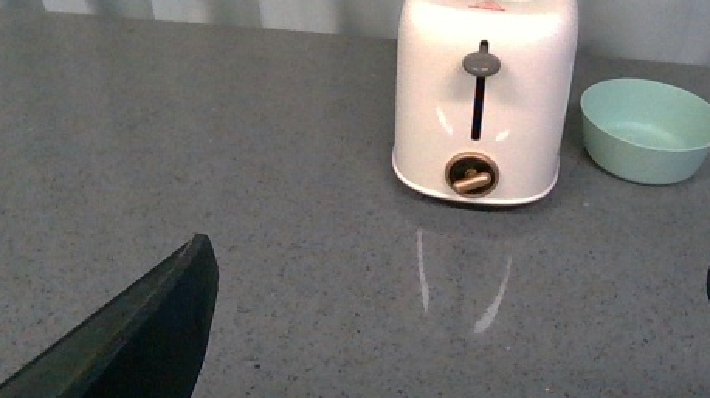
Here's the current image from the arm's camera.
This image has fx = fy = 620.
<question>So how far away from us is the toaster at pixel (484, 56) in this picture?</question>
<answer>390 mm</answer>
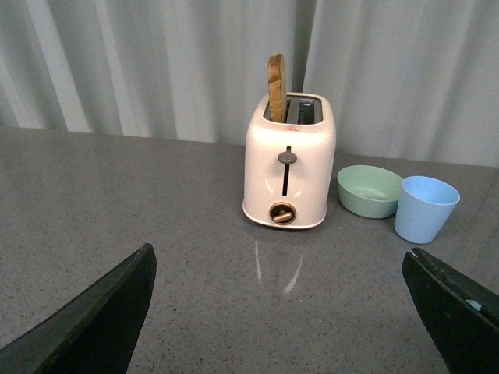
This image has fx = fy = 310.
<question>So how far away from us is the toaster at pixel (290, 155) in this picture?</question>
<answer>391 mm</answer>
